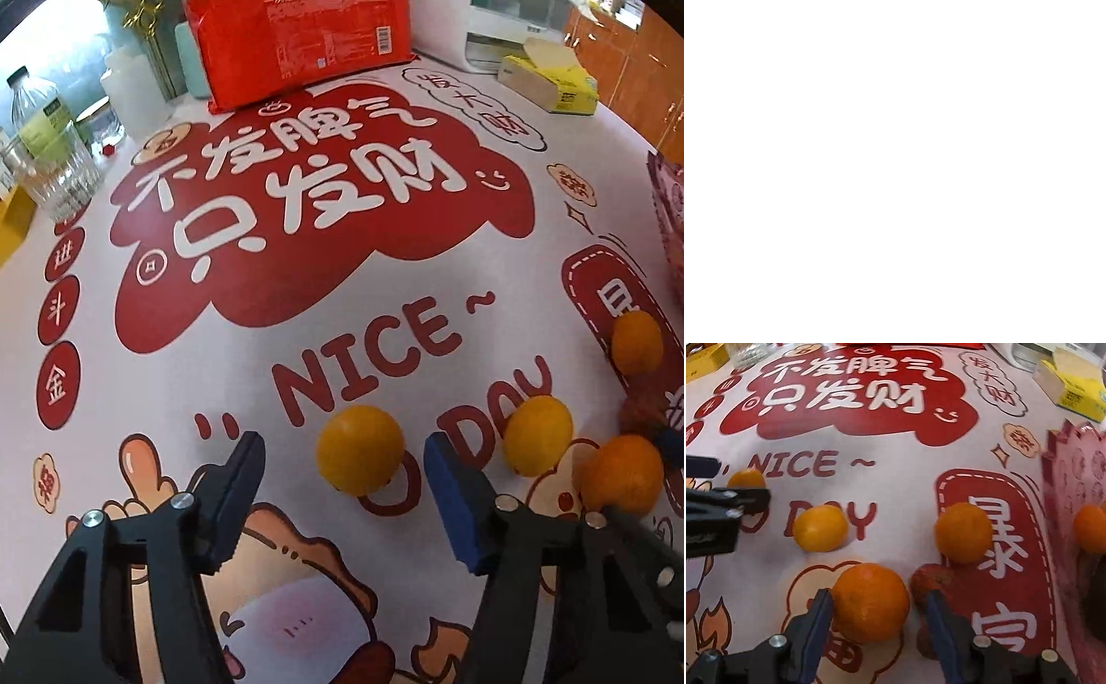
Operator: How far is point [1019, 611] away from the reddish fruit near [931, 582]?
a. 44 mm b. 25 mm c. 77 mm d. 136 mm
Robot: c. 77 mm
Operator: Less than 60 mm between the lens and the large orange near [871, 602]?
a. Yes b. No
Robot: b. No
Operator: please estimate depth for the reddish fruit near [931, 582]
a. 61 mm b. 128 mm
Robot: b. 128 mm
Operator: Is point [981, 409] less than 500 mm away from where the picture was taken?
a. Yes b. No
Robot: a. Yes
